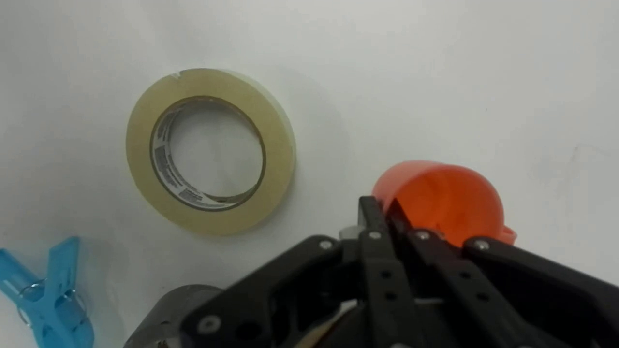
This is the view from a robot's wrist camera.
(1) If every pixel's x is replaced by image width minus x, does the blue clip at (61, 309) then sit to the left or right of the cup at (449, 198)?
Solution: Right.
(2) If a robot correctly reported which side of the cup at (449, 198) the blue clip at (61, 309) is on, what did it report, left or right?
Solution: Left.
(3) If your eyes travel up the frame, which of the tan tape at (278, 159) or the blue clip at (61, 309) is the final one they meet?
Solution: The tan tape.
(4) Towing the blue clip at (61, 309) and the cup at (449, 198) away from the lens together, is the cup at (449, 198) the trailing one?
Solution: Yes.
